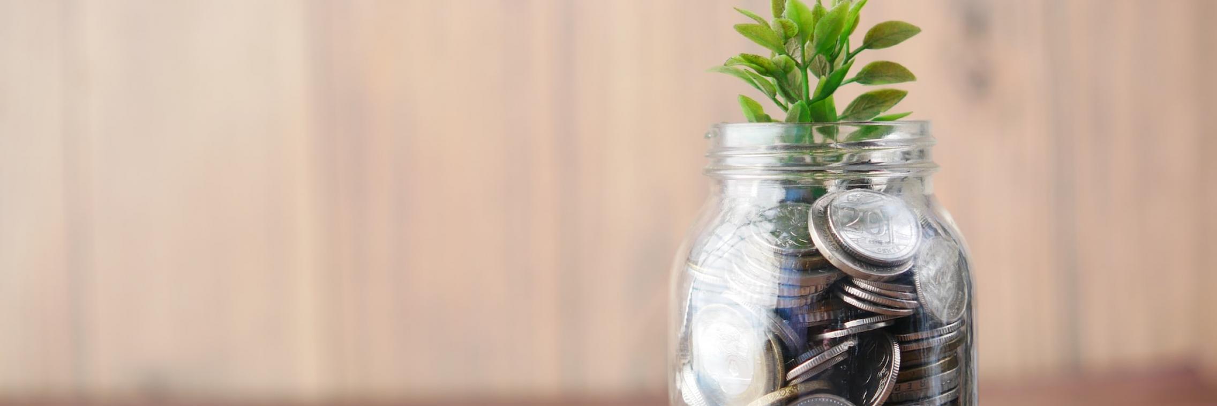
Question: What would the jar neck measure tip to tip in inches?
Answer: 2.0 in

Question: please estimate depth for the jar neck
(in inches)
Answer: 10.3 in

